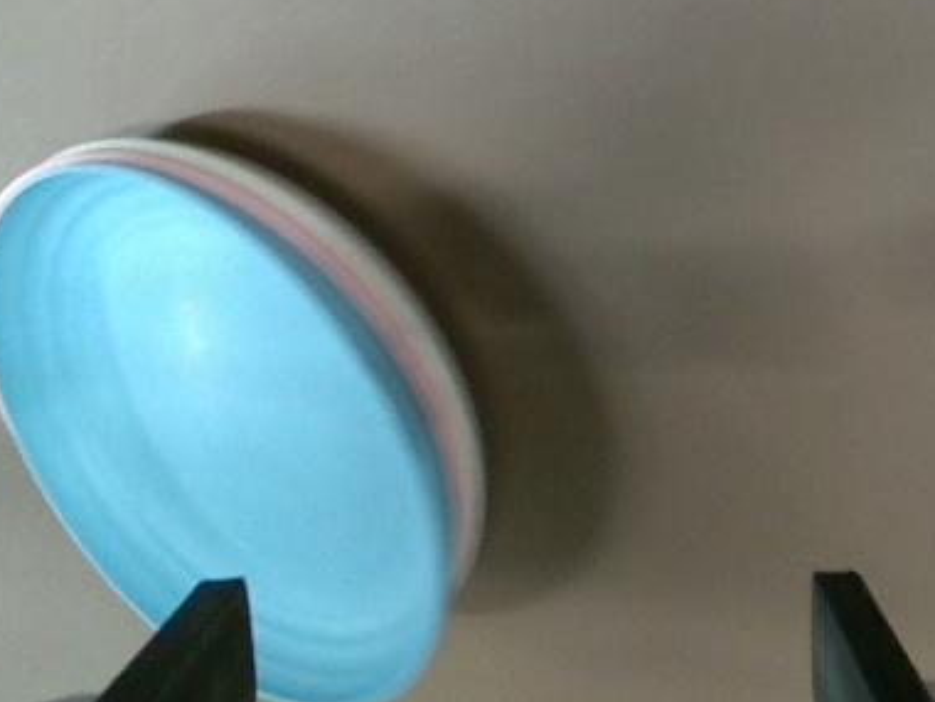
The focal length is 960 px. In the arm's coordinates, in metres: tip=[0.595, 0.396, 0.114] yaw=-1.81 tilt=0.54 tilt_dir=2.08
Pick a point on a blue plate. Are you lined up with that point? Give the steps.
Blue plate: at (212, 434)
Where the gripper would land: (724, 282)
Offset right in the picture ≈ -0.172 m
Offset up in the picture ≈ -0.084 m
Picture right, in the arm's axes = (cos(yaw), sin(yaw)) = (cos(-1.81), sin(-1.81)) = (-0.237, -0.972)
Picture up, in the arm's axes = (-sin(yaw), cos(yaw)) = (0.972, -0.237)
Move = offset right × picture right + offset up × picture up = -0.172 × (-0.237, -0.972) + (-0.084) × (0.972, -0.237) = (-0.041, 0.187) m
Goal = tip + move = (0.595, 0.396) + (-0.041, 0.187) = (0.554, 0.583) m
Length of the move = √((-0.041)² + 0.187²) = 0.191 m
Lined up (within 0.02 m)? 0.191 ≥ 0.02, so no
